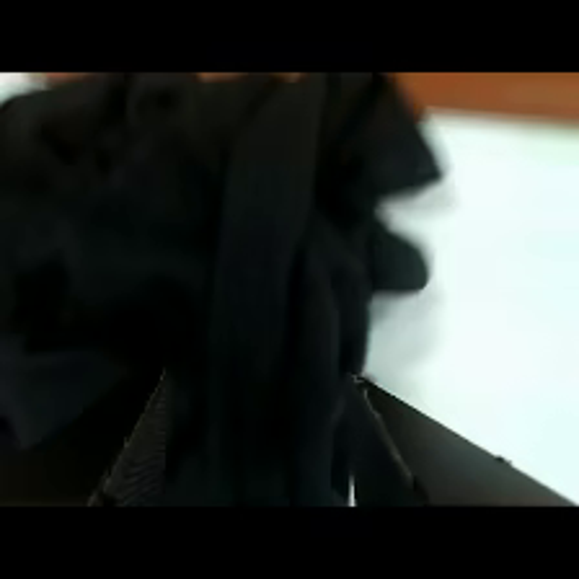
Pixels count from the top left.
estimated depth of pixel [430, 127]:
296mm
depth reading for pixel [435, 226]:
284mm
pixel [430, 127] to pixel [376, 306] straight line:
92mm
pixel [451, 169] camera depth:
291mm
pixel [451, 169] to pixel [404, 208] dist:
30mm
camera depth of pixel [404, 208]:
286mm
